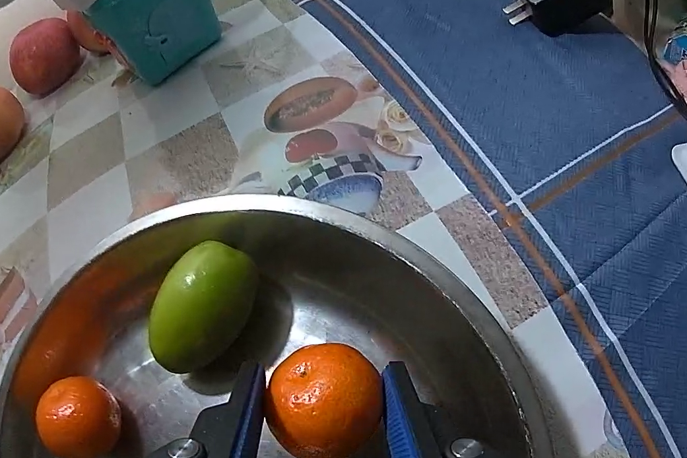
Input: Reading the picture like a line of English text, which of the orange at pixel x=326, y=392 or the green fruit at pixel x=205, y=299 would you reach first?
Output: the green fruit
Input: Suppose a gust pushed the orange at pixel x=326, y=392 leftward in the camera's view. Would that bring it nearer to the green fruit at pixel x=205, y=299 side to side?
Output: yes
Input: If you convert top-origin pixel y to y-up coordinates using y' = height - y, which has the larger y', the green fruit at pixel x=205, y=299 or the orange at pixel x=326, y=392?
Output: the green fruit
